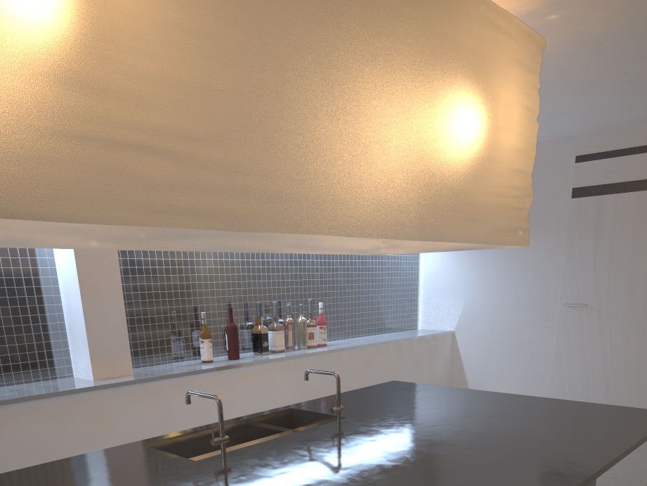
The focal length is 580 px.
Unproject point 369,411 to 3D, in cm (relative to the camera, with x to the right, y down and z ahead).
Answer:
(12, 40, 141)

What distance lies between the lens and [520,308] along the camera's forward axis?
2.84 m

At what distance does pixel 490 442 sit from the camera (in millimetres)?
1095

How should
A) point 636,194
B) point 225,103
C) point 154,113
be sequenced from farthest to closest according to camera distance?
point 636,194 → point 225,103 → point 154,113

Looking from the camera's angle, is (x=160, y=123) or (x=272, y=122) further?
(x=272, y=122)

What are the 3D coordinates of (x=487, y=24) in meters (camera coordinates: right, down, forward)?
(0.30, -0.37, 1.31)

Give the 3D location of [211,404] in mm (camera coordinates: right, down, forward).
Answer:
(-376, 509, 1893)

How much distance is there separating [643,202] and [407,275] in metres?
1.07

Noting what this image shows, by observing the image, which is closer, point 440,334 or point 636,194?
point 636,194

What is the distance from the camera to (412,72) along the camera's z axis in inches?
44.3

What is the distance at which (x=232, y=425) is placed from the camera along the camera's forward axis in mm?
1322

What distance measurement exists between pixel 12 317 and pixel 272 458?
1.04 m

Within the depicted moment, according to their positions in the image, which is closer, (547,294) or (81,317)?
(81,317)

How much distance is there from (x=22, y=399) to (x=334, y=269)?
1528mm

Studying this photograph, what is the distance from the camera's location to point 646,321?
8.10 ft

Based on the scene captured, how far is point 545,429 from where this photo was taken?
119cm

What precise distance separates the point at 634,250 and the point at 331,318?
4.16ft

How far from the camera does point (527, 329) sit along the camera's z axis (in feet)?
9.20

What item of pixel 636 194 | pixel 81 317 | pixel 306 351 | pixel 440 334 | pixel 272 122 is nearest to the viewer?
pixel 272 122

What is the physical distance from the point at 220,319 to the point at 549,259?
1515 millimetres

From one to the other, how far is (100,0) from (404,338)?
2192 mm

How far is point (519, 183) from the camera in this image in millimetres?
1439

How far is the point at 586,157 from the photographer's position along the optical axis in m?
2.71
